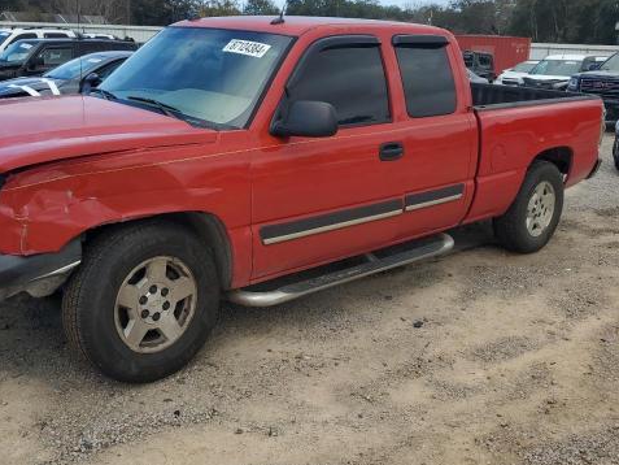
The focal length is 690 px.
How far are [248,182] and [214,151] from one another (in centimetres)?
27

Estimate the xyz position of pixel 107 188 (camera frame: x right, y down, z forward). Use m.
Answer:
(-0.97, -0.21, 3.23)

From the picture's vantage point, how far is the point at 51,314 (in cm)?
438

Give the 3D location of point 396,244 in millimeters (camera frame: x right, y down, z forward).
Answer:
(633, 88, 5088)

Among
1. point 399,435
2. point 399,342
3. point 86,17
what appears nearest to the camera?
point 399,435

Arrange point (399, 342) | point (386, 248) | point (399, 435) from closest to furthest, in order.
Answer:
point (399, 435) < point (399, 342) < point (386, 248)

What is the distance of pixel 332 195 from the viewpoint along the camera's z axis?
4226 millimetres

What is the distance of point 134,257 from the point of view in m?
3.39

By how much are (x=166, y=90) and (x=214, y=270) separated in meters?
1.23

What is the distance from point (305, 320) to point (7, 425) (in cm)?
201

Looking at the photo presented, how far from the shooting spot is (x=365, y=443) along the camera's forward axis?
3.33m

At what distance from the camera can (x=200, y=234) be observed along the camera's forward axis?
3808 millimetres

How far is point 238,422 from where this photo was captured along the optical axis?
11.2 feet

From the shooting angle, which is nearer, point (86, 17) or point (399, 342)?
point (399, 342)

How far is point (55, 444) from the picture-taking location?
3139 mm

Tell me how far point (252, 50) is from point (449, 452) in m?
2.50

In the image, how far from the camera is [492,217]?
5950 mm

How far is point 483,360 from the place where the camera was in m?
4.24

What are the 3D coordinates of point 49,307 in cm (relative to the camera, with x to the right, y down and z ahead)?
(-171, 49, 446)

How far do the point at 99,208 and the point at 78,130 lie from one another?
1.51ft

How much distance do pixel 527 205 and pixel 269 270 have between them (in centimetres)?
287

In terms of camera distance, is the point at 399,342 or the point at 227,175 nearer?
the point at 227,175

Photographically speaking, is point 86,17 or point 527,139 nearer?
point 527,139
